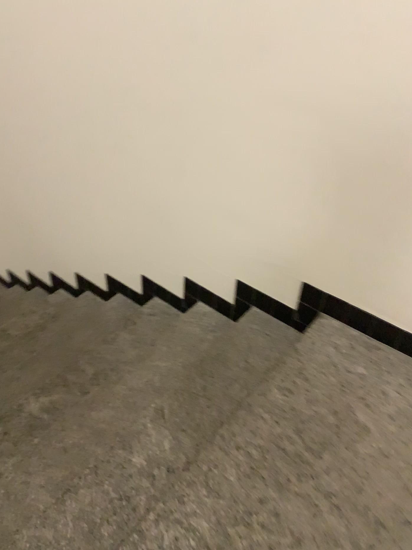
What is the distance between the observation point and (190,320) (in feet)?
7.35

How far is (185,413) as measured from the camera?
1.65 meters

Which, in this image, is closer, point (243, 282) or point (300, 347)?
point (300, 347)

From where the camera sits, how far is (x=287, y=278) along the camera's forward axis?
1.87 meters

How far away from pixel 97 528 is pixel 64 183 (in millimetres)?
1747

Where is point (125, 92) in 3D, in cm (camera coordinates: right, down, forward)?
(-32, -74, 190)

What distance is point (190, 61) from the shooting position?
1634 mm

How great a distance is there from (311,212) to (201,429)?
2.72 feet

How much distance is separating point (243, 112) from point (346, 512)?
1261mm

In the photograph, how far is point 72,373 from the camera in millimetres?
2141

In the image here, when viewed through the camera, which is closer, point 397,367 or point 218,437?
point 218,437

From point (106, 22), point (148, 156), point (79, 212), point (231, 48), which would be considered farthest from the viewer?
point (79, 212)

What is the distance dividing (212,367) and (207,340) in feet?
0.78

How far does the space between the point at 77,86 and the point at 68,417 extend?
4.59 feet

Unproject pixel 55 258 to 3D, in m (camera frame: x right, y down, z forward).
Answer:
(-0.97, -0.10, 3.03)

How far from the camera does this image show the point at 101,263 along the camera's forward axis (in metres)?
2.70

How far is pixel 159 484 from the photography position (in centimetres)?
143

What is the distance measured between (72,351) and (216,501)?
1.29m

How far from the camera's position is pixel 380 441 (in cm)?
142

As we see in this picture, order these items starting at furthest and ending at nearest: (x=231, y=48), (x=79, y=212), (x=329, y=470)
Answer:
(x=79, y=212) > (x=231, y=48) > (x=329, y=470)

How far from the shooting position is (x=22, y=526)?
55.0 inches

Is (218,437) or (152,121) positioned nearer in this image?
(218,437)

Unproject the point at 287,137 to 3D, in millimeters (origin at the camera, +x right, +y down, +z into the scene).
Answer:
(268, -455, 1549)
